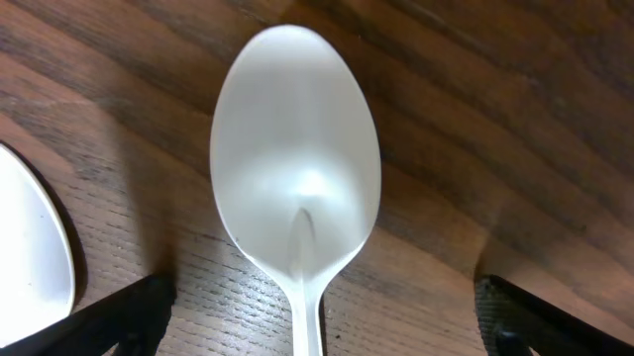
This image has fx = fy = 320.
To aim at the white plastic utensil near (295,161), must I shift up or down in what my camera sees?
up
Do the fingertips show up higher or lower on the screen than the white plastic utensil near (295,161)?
lower
